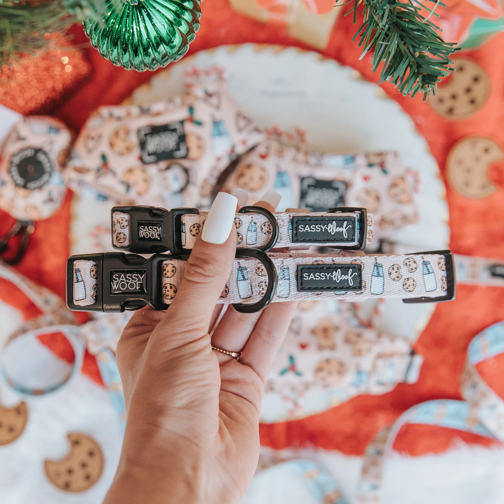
I need the length of the collar strap located at x=260, y=278. Report lengths in cm.
around 18.0 cm
